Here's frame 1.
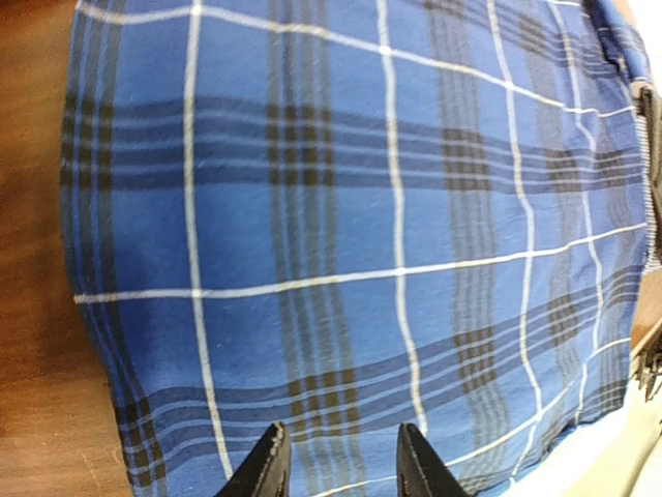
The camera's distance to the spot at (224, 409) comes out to 143 mm.
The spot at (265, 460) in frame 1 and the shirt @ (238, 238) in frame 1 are 94 mm apart.
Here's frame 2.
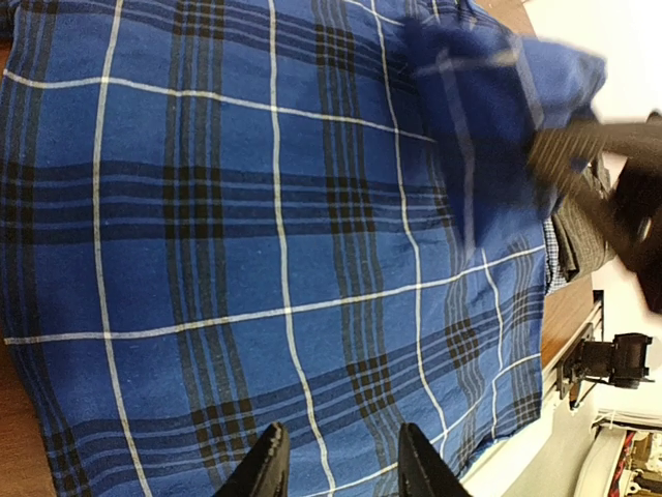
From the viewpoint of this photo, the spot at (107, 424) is 132 mm away.
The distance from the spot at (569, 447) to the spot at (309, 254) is 654 mm.
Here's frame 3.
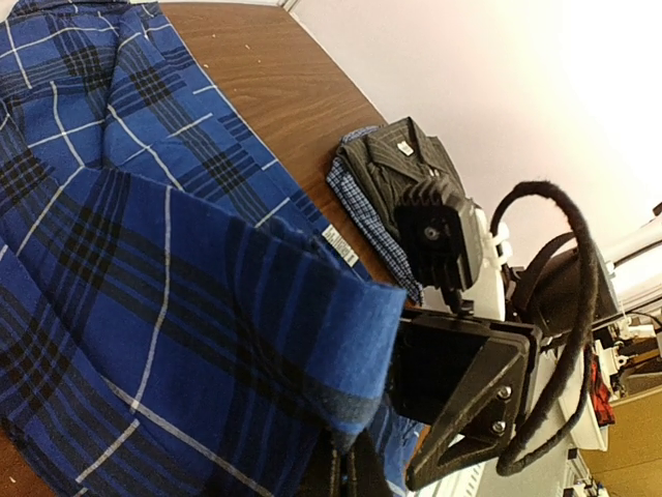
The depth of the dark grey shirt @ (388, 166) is 442 mm.
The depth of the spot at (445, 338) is 174 mm.
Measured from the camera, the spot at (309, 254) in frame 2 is 212 mm away.
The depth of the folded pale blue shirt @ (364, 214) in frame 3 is 438 mm.
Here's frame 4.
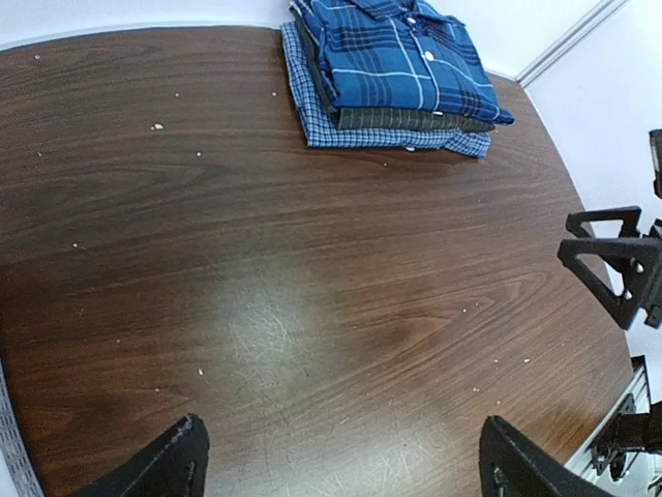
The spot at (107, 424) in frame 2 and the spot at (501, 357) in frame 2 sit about 334 mm from each other.
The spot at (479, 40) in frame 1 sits 202 mm from the camera.
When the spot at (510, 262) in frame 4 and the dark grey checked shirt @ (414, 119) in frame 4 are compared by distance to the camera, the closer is the dark grey checked shirt @ (414, 119) in frame 4.
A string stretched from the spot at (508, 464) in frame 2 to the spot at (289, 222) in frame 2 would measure 402 mm.
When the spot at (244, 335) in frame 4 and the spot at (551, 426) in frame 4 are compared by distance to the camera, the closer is the spot at (244, 335) in frame 4.
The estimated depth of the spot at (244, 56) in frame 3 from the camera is 449 mm.
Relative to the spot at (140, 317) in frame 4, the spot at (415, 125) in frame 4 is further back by 134 mm.
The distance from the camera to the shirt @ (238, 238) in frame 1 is 142 mm.
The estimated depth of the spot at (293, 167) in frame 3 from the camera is 413 mm.
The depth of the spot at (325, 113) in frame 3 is 516 mm.
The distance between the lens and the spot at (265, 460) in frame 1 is 70 mm.
